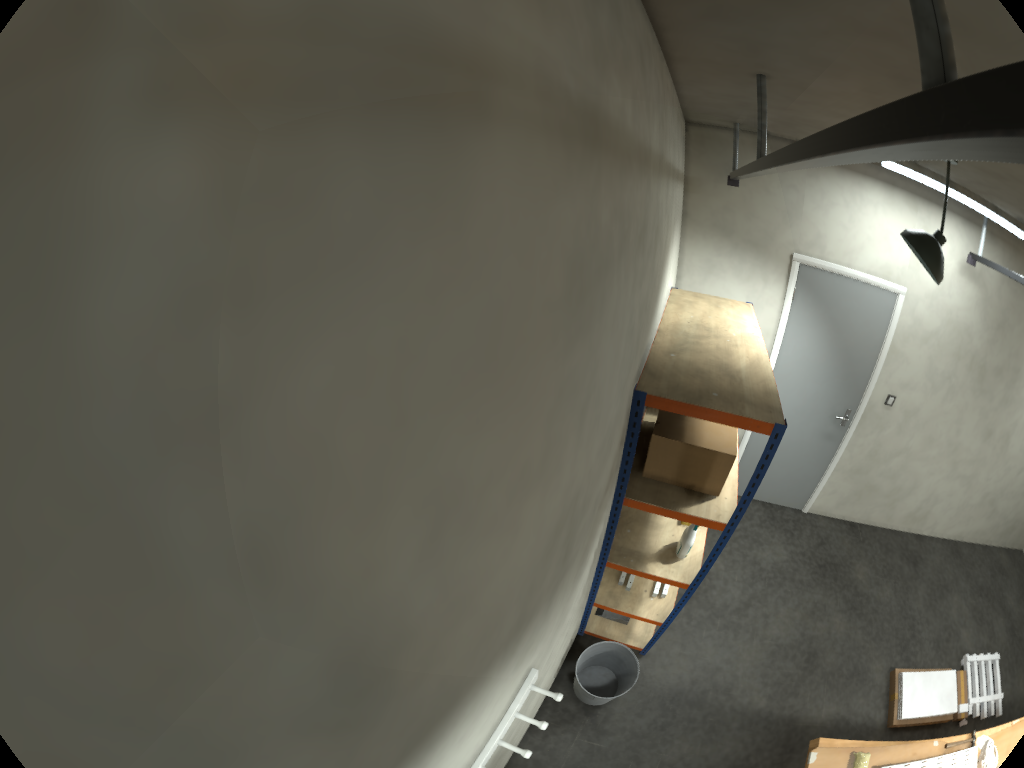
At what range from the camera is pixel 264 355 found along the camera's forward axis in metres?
0.098

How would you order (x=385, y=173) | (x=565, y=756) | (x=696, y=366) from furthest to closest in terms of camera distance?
1. (x=565, y=756)
2. (x=696, y=366)
3. (x=385, y=173)

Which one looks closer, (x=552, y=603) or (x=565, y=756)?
(x=552, y=603)

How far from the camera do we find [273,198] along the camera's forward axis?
0.281 feet

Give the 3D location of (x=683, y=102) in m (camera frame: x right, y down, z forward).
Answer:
(0.773, -1.269, 1.225)

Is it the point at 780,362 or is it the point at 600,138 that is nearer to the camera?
the point at 600,138

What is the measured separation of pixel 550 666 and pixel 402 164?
1576 mm

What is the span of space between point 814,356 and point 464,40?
9.030 ft

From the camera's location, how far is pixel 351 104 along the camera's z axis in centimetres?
9.6

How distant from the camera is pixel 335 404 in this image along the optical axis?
0.422 feet

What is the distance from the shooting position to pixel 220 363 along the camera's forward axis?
0.276ft

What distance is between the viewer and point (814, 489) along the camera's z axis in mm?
2336

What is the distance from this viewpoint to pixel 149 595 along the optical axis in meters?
0.062

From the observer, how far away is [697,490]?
1178mm

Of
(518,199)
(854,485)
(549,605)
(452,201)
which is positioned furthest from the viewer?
(854,485)

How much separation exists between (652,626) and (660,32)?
8.802 feet

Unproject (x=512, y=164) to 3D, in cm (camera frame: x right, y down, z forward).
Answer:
(0.0, -13.2, 19.9)

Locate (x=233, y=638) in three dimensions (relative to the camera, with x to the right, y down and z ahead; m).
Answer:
(-0.105, 0.096, 0.090)

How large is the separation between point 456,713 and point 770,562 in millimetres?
2872

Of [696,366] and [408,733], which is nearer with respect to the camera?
[408,733]

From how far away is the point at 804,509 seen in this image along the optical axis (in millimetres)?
2437

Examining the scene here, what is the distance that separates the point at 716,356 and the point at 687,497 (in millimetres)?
497

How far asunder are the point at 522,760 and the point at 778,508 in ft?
9.031
